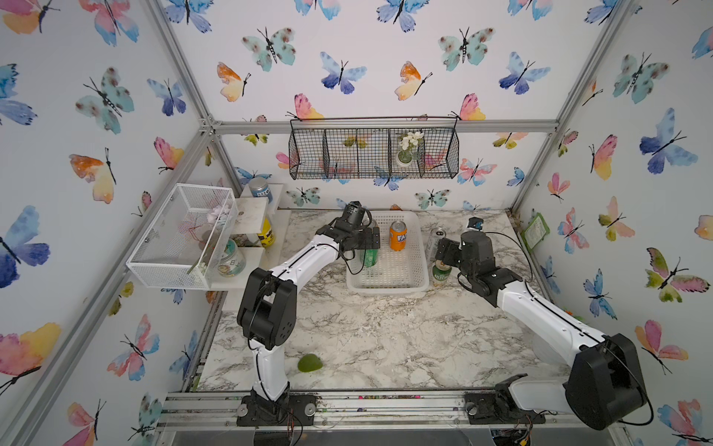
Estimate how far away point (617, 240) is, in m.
0.755
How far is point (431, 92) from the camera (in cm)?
90.0
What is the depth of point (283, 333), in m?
0.519
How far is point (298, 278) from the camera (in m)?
0.536
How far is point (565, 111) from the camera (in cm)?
90.6
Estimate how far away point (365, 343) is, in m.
0.871
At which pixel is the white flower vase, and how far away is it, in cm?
(410, 144), 90.8 cm
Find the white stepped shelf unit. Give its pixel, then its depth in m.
(273, 210), 1.021 m
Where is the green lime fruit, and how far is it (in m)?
(312, 361), 0.821 m
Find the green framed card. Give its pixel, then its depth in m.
(538, 228), 1.103 m
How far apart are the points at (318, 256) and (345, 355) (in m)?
0.403
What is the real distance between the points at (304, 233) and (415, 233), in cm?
45.7
